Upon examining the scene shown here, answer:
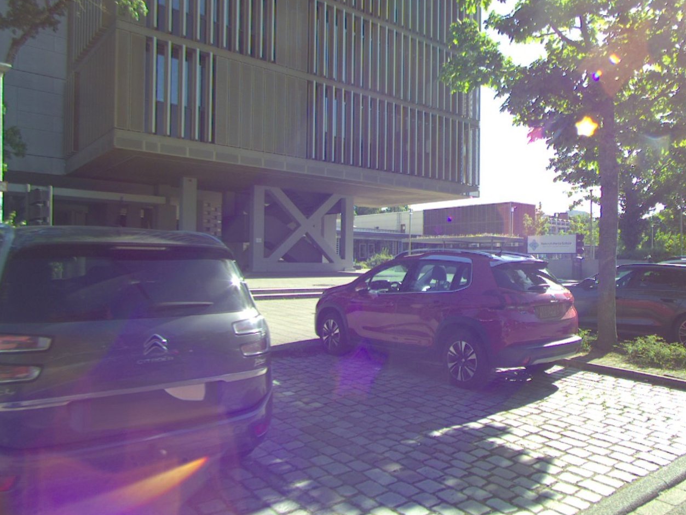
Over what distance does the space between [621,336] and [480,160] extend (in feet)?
76.9

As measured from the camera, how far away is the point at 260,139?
2358 centimetres

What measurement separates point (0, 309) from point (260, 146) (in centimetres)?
2128

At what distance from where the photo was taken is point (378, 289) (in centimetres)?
741

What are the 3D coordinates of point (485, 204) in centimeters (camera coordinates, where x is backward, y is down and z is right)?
(-6961, -672, 1884)

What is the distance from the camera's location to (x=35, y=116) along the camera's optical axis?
26.8 m

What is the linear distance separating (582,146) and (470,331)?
13.2ft

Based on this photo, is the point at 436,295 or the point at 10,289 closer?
the point at 10,289

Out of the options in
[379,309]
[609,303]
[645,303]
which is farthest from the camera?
[645,303]

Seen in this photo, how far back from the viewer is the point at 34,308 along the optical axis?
289cm

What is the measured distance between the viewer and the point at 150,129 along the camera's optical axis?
828 inches

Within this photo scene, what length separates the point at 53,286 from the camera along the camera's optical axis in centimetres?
300

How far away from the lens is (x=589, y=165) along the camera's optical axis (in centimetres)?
932

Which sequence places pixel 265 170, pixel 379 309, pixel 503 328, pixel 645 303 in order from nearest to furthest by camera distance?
1. pixel 503 328
2. pixel 379 309
3. pixel 645 303
4. pixel 265 170

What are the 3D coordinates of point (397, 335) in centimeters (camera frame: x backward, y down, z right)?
(-702, 98, 71)

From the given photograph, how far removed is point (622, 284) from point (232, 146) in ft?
56.4

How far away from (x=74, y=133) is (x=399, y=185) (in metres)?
15.4

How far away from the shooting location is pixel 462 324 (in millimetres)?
6463

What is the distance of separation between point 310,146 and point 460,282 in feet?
64.4

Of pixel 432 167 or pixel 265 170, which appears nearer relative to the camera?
pixel 265 170

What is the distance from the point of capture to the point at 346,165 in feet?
85.7

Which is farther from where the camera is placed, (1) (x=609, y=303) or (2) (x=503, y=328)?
(1) (x=609, y=303)

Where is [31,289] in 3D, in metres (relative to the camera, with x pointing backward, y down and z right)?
(-2.92, 0.15, -1.54)
